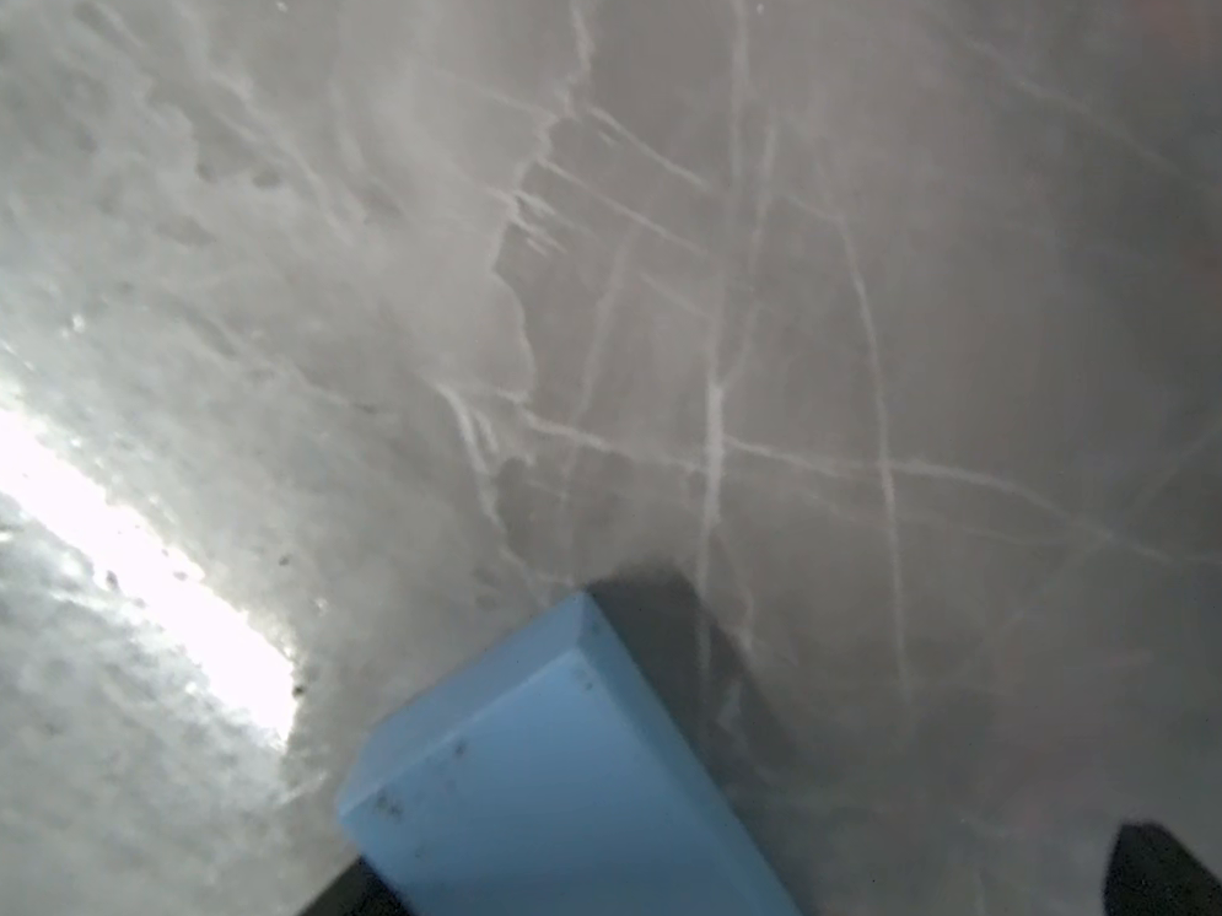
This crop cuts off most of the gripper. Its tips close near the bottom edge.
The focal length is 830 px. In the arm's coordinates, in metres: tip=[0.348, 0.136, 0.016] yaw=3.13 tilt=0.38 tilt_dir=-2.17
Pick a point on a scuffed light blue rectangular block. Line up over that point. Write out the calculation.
Scuffed light blue rectangular block: pixel (533, 812)
Where the gripper would land: (763, 890)
Gap right in the picture ~ -0.025 m
Gap up in the picture ~ 0.017 m
Picture right, in the arm's axes = (cos(yaw), sin(yaw)) = (cos(3.13), sin(3.13)) = (-1.000, 0.012)
Picture up, in the arm's axes = (-sin(yaw), cos(yaw)) = (-0.012, -1.000)
Move = gap right * picture right + gap up * picture up = -0.025 * (-1.000, 0.012) + 0.017 * (-0.012, -1.000) = (0.025, -0.017) m
New position = tip + move = (0.348, 0.136) + (0.025, -0.017) = (0.373, 0.119) m
Distance to move = sqrt(0.025**2 + (-0.017)**2) = 0.030 m
Lined up before moving (within 0.02 m)? 0.030 >= 0.02, so no
